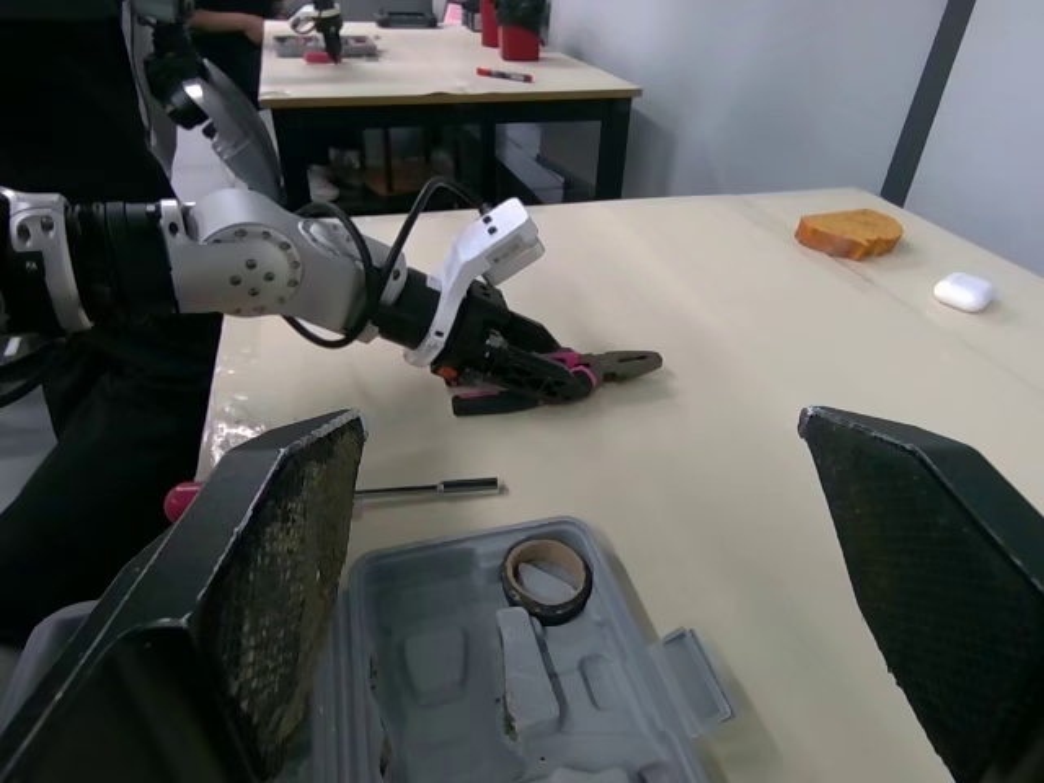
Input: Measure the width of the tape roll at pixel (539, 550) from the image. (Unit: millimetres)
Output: roughly 43 millimetres
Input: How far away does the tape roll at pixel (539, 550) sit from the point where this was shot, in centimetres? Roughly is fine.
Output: roughly 31 centimetres
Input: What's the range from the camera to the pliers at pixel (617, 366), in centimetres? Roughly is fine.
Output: roughly 44 centimetres
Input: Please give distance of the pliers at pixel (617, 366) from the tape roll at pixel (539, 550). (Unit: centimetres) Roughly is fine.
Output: roughly 17 centimetres
